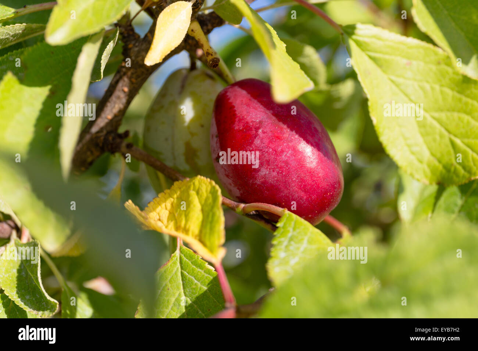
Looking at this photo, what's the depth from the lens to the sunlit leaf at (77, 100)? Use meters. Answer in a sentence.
From the viewpoint of this photo, the sunlit leaf at (77, 100) is 0.156 meters away.

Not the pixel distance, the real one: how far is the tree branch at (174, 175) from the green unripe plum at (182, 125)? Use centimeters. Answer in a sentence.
The segment joining the tree branch at (174, 175) and the green unripe plum at (182, 125) has a length of 2.3 centimeters.

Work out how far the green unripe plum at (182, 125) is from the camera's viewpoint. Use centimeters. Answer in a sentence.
The green unripe plum at (182, 125) appears at a camera distance of 20.9 centimeters.

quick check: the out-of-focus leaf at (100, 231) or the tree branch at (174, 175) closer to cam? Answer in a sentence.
Of the two, the out-of-focus leaf at (100, 231) and the tree branch at (174, 175), the one nearest the camera is the out-of-focus leaf.

